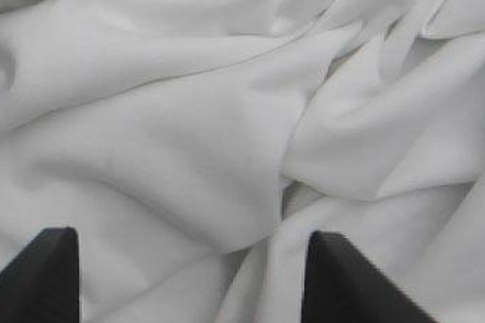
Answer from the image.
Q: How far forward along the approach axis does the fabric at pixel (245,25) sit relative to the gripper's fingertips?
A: 4.7 in
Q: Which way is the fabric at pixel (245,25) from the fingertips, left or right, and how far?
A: 0.7 in to the right
